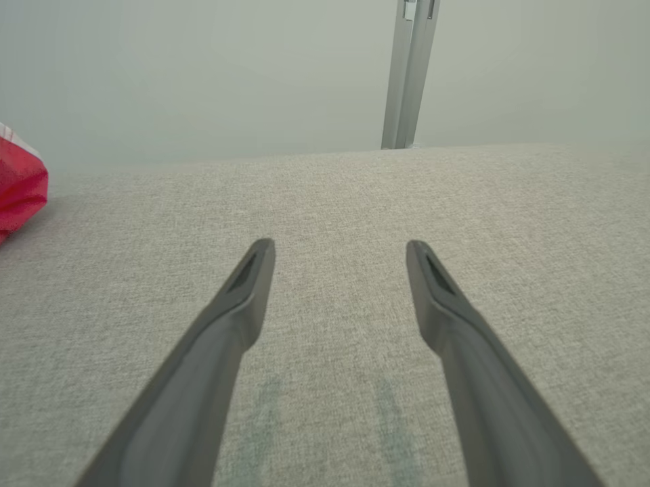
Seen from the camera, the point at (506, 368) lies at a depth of 2.6 in.
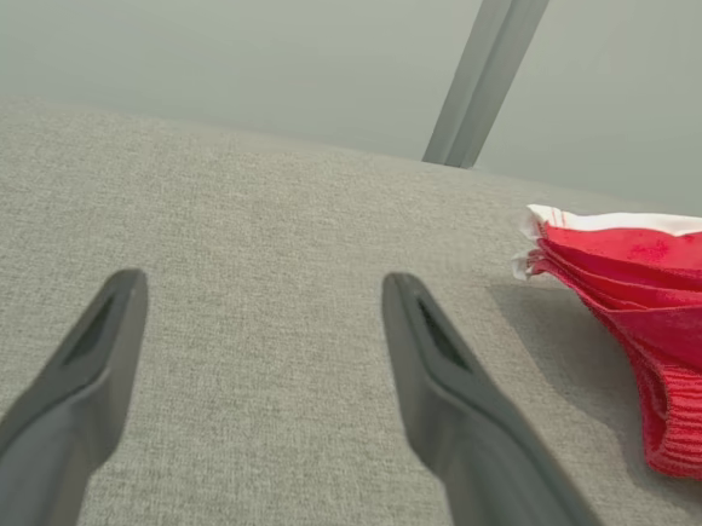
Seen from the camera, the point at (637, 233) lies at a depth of 11.6 in.
